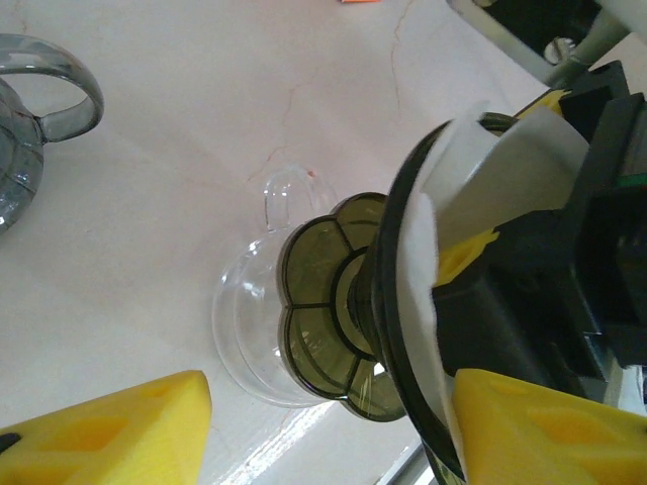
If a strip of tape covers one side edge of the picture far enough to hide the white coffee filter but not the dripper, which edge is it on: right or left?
right

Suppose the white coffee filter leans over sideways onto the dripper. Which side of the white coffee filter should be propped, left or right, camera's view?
left

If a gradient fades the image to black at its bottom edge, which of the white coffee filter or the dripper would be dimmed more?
the dripper

